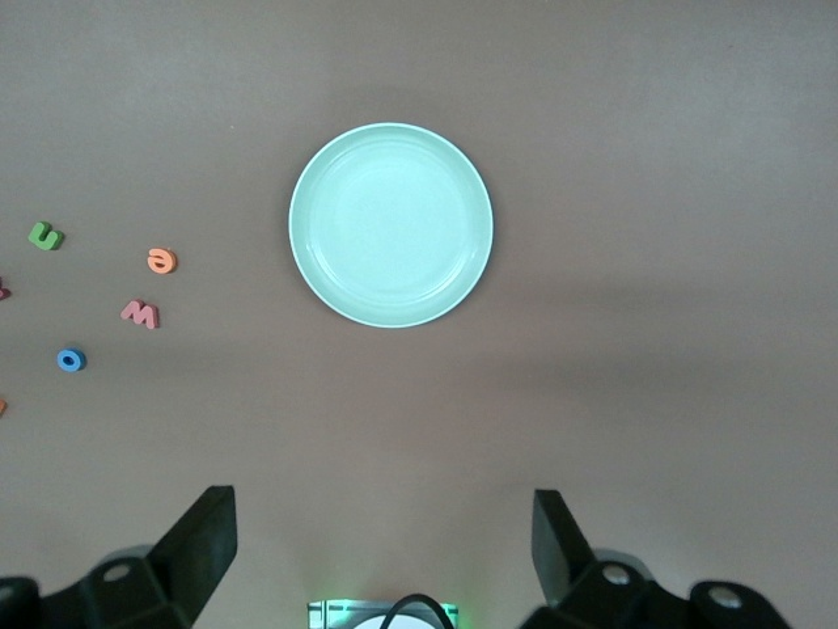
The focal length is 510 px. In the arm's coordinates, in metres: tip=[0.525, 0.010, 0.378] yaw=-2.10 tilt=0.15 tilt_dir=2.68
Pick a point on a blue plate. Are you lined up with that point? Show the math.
Blue plate: at (390, 216)
Spot straight below the gripper: (403, 277)
Offset right in the image: about -0.012 m
Offset up in the image: about 0.062 m
Image right, in the arm's axes = (cos(yaw), sin(yaw)) = (cos(-2.10), sin(-2.10)) = (-0.505, -0.863)
Image up, in the arm's axes = (-sin(yaw), cos(yaw)) = (0.863, -0.505)
Move = offset right * image right + offset up * image up = -0.012 * (-0.505, -0.863) + 0.062 * (0.863, -0.505) = (0.060, -0.021) m
Goal = tip + move = (0.525, 0.010) + (0.060, -0.021) = (0.585, -0.011) m
Length of the move = sqrt(0.060^2 + (-0.021)^2) = 0.064 m
Lined up (within 0.02 m)? 0.064 >= 0.02, so no
